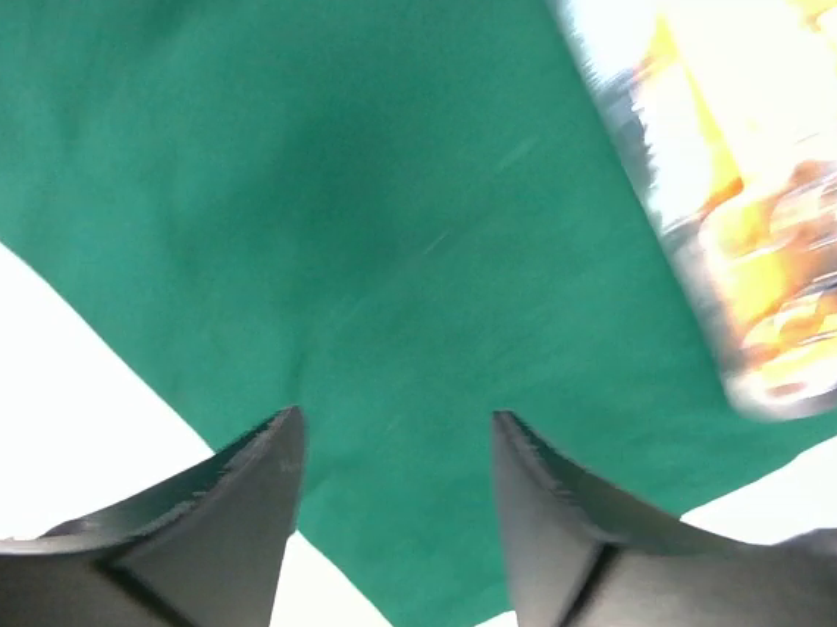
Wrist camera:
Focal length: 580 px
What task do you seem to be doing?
The task isn't clear from this view, though my open gripper is facing a green cloth-like surface.
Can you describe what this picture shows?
A blurry view shows two dark gripper fingers at the bottom, a green cloth-like sheet on a white surface, and a shiny, clear or silvery container-like object with orange-yellow areas at the upper right.
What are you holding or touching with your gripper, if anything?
Nothing is visible between my gripper's open fingers.
Are the gripper fingertips closer than 30cm to the blurred tray at <774, 187>?
yes
